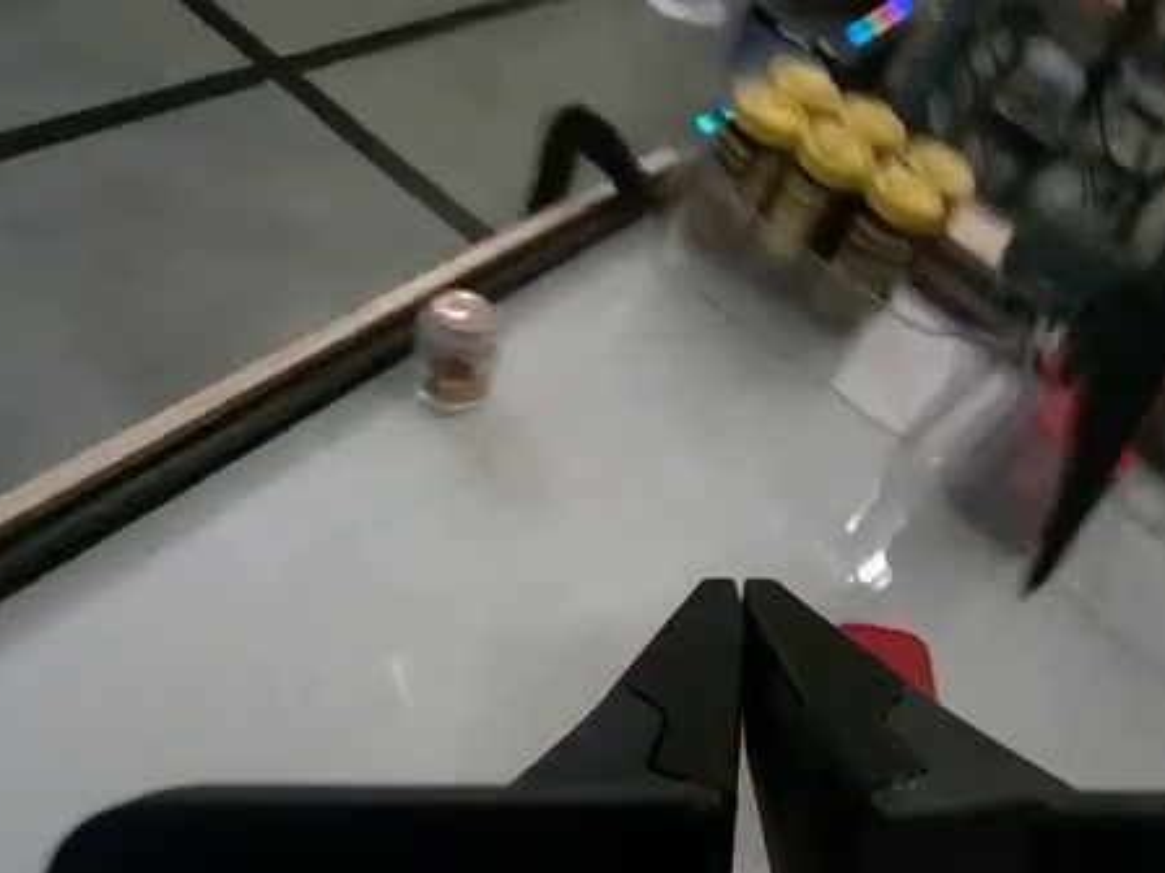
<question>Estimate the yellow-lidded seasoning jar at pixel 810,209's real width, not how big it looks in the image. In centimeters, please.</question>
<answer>5.0 centimeters.</answer>
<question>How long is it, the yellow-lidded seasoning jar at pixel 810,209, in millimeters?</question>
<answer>88 millimeters.</answer>
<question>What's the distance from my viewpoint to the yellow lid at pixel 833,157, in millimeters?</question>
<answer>521 millimeters.</answer>
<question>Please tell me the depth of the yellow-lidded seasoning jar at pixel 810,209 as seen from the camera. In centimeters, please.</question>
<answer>54.1 centimeters.</answer>
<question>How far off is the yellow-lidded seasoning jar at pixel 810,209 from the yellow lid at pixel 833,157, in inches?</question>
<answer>1.4 inches.</answer>
